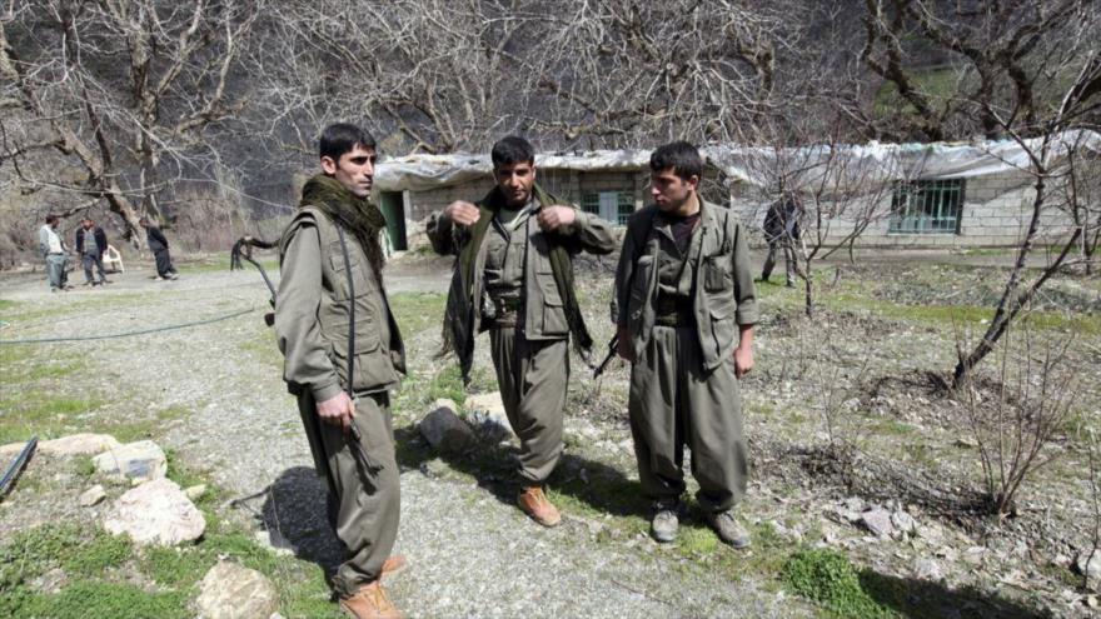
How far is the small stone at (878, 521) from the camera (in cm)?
294.9
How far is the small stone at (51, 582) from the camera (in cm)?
256.4
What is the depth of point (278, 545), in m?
3.00
